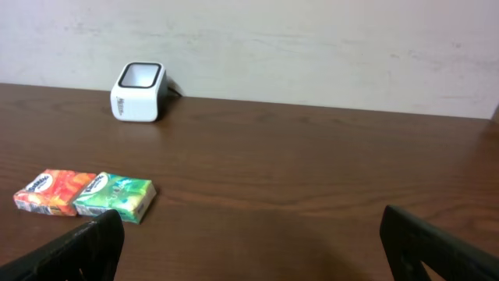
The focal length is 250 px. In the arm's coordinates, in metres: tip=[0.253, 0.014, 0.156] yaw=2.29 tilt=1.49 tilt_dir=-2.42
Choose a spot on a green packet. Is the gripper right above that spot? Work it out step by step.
Green packet: at (122, 193)
Where the gripper would land: below the picture
Error right in the picture ≈ -0.139 m
Error up in the picture ≈ 0.152 m
Picture right, in the arm's axes = (cos(yaw), sin(yaw)) = (cos(2.29), sin(2.29)) = (-0.659, 0.752)
Picture up, in the arm's axes = (-sin(yaw), cos(yaw)) = (-0.752, -0.659)
Move = error right · picture right + error up · picture up = -0.139 · (-0.659, 0.752) + 0.152 · (-0.752, -0.659) = (-0.023, -0.205) m
Goal = tip + move = (0.253, 0.014) + (-0.023, -0.205) = (0.230, -0.191) m
Distance to move = √((-0.023)² + (-0.205)²) = 0.206 m
Lined up (within 0.02 m)? 0.206 ≥ 0.02, so no
